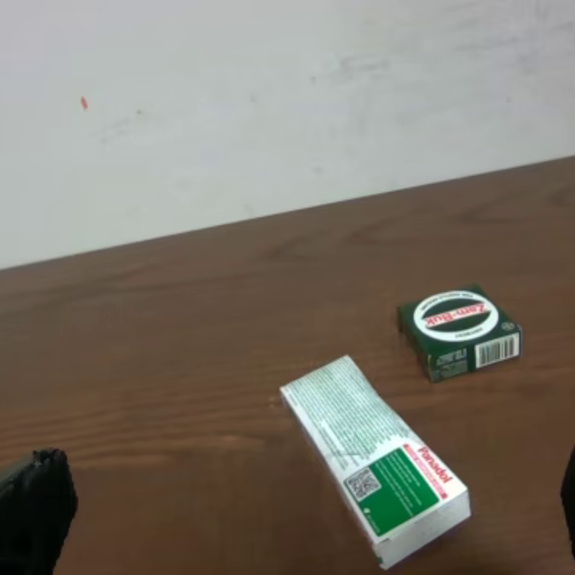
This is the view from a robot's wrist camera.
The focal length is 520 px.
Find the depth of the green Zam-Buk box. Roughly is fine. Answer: Roughly 0.34 m
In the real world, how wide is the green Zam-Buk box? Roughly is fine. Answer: Roughly 0.06 m
